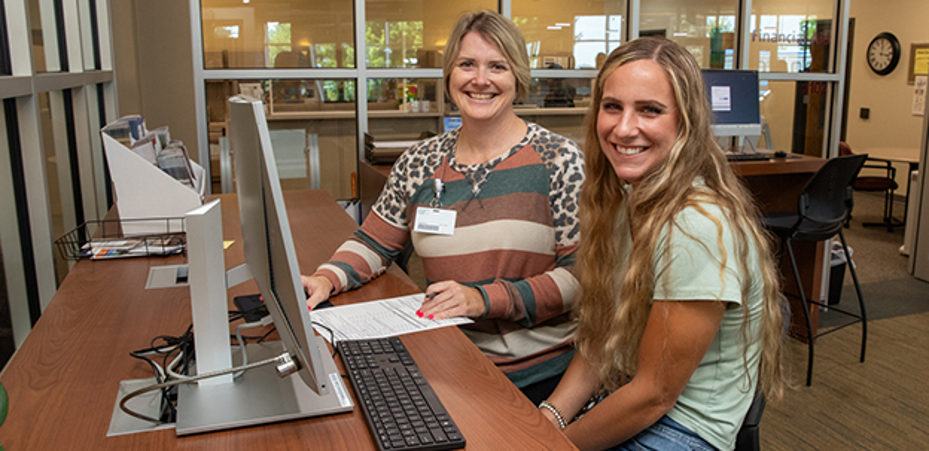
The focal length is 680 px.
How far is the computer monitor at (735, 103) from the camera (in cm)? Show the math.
Edges: (731, 70), (731, 136)
Physical size ≈ 33.4 cm
Apparent size = 136 − 70 = 66 px
Depth = focal length × physical size / apparent size = 680 × 33.4 / 66 = 344.1 cm
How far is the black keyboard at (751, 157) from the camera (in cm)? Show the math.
Edges: (726, 157), (772, 156)
Physical size ≈ 22.3 cm
Apparent size = √((772 − 726)² + (157 − 156)²) = 46 px
Depth = focal length × physical size / apparent size = 680 × 22.3 / 46 = 329.7 cm
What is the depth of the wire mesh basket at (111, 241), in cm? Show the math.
Edges: (54, 242), (185, 237)
Physical size ≈ 35.3 cm
Apparent size = √((185 − 54)² + (242 − 237)²) = 131 px
Depth = focal length × physical size / apparent size = 680 × 35.3 / 131 = 183.2 cm
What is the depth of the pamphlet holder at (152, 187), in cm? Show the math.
Edges: (124, 146), (125, 236)
Physical size ≈ 25.0 cm
Apparent size = √((125 − 124)² + (236 − 146)²) = 90 px
Depth = focal length × physical size / apparent size = 680 × 25.0 / 90 = 188.9 cm
